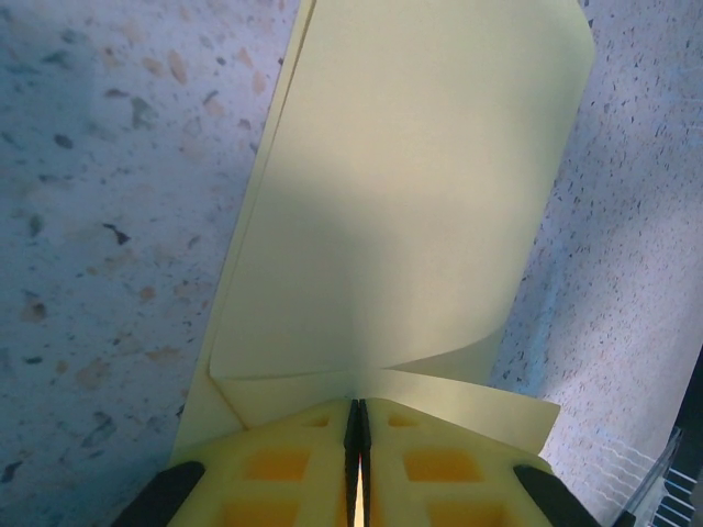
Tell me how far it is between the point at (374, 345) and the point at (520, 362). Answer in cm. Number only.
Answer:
8.0
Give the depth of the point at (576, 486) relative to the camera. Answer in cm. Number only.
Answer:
25.8
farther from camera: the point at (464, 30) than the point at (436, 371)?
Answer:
No.
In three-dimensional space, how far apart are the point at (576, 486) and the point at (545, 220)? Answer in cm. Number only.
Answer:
21.1
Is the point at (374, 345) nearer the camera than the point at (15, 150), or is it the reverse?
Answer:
point at (15, 150)
